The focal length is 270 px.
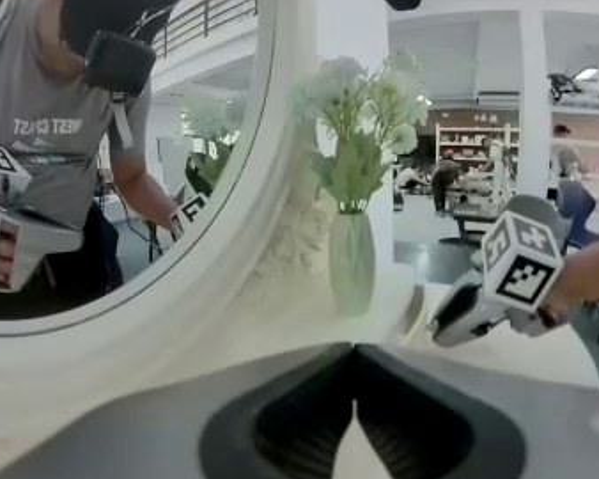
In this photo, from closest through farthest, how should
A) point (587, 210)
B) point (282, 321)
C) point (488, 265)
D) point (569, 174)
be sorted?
point (488, 265)
point (282, 321)
point (587, 210)
point (569, 174)

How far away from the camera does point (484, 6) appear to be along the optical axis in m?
1.604

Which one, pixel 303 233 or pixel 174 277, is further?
pixel 303 233

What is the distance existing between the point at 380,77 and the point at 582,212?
239.4 cm

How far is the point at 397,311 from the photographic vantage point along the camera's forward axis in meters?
0.320

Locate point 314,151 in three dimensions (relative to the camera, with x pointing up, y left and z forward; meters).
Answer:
(0.094, -0.015, 0.275)

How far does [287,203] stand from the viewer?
30.6cm

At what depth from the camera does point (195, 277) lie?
0.716 feet

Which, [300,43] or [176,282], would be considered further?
[300,43]

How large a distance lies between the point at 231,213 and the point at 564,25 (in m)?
3.700

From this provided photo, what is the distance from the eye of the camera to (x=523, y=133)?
181.9 cm

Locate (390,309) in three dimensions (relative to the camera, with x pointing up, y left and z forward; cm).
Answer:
(-9.1, -11.4, 32.4)

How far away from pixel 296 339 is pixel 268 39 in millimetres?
356

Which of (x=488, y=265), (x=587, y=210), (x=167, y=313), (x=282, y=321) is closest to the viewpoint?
(x=167, y=313)

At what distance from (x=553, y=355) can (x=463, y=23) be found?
11.280 feet

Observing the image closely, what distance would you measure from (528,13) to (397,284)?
3048 mm

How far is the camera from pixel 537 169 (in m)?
1.850

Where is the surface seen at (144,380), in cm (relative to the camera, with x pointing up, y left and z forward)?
(-10.4, 11.6, 18.0)

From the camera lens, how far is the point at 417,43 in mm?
2834

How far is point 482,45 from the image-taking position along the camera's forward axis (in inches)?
95.65

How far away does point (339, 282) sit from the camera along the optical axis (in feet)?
1.039

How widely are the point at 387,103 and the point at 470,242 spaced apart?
3096 mm
